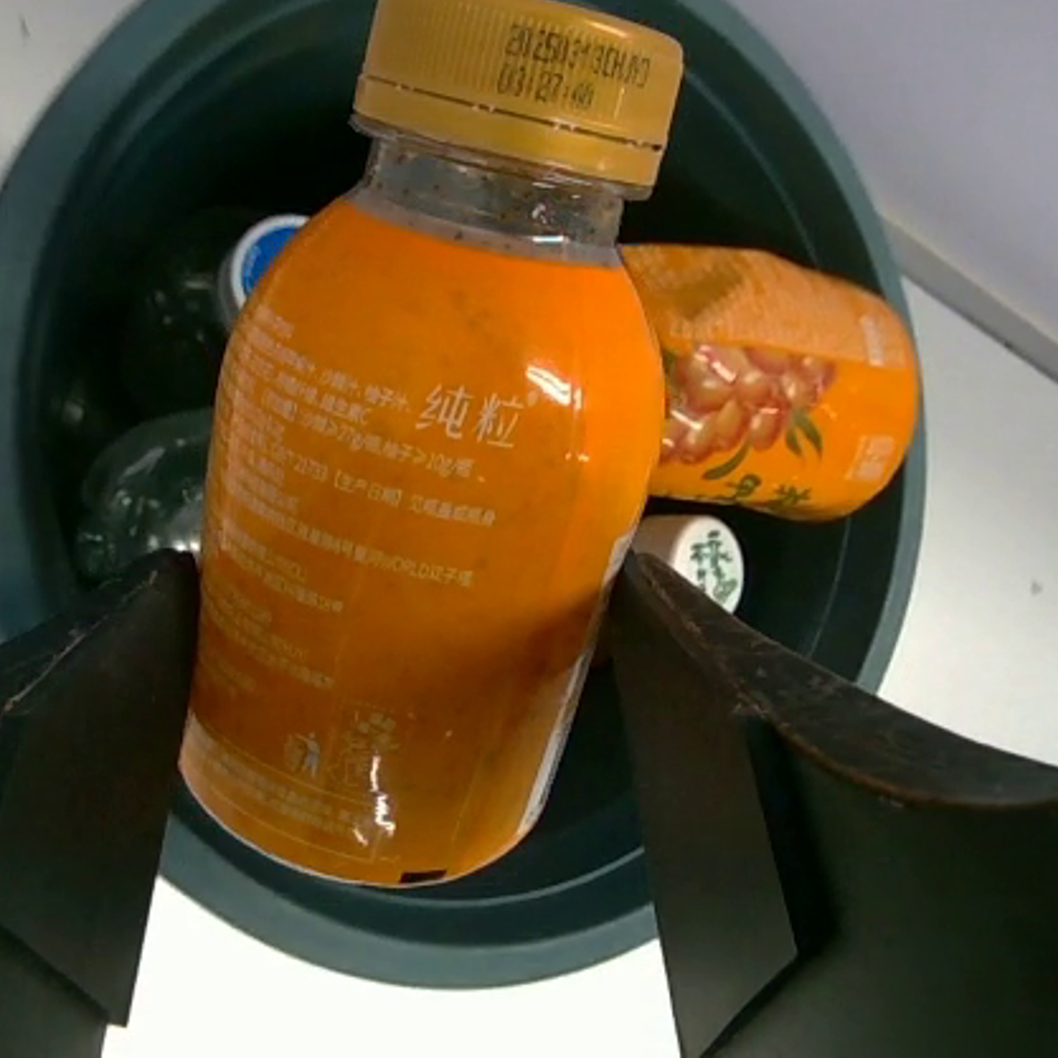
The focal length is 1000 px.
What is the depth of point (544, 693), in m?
0.130
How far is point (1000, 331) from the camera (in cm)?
66.1
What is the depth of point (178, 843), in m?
0.176
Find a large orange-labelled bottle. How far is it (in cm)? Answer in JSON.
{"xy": [440, 397], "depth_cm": 10.9}
